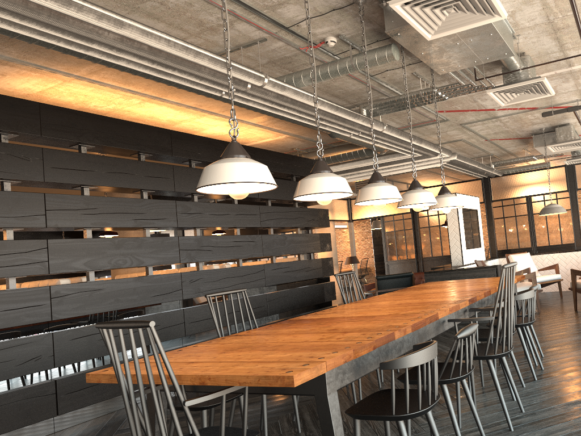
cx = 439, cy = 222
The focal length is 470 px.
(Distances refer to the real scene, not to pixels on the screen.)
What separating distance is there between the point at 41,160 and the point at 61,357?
1650 millimetres

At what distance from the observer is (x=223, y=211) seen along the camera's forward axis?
563 cm

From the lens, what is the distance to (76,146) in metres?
4.34

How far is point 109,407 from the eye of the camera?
168 inches

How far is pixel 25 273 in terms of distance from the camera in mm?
3753

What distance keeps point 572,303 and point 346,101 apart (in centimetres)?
494

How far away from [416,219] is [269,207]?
19.4ft

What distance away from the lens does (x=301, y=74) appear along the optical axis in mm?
4394

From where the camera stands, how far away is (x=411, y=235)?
13.2m

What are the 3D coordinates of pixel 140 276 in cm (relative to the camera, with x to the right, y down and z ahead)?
(-293, 53, 462)

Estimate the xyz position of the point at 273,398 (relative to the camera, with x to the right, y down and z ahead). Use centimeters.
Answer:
(-147, 156, 418)

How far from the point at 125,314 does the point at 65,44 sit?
2.55 m

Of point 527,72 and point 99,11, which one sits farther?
point 527,72

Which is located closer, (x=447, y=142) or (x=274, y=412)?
(x=274, y=412)

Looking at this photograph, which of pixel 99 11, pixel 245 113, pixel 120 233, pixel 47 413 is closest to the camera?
pixel 99 11

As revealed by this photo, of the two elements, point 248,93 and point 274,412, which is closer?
point 274,412

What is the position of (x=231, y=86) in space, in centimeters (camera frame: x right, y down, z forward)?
(-102, -66, 229)

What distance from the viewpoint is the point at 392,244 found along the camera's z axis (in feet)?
44.2

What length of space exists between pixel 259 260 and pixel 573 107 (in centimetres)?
1228

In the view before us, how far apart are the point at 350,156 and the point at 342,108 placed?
104 inches

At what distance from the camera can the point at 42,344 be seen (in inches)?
150

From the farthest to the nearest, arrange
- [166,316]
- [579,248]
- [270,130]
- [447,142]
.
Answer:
[579,248]
[447,142]
[270,130]
[166,316]

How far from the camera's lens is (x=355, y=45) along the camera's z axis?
14.2ft
